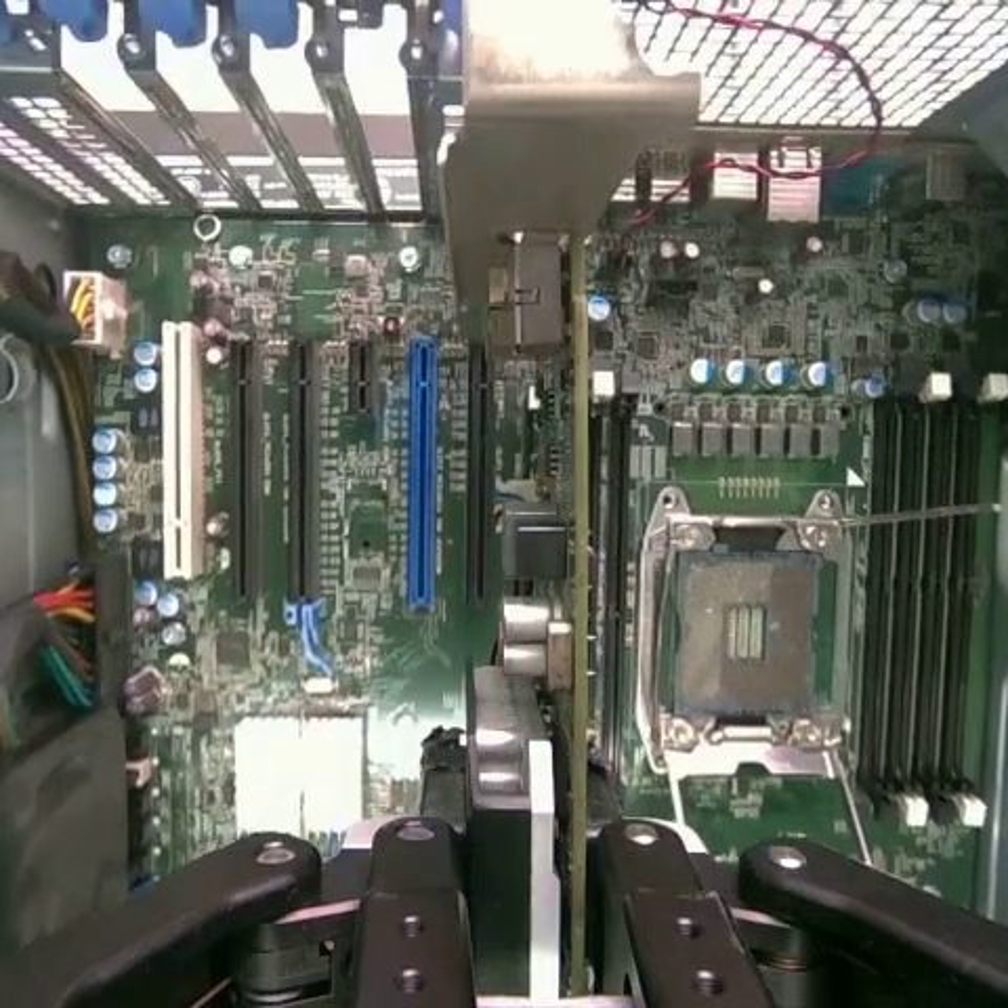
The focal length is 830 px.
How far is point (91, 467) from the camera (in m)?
0.29
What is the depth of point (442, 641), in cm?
29.4
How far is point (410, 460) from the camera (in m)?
0.29
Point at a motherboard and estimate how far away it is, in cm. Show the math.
Pixel: (309, 410)
Endpoints: (99, 506), (989, 533)
Apparent size = sqrt((989 - 99)^2 + (533 - 506)^2) = 890 px
Actual size ≈ 31.5 cm
Distance from the camera = focal length * actual size / apparent size = 830 * 31.5 / 890 = 29.4 cm
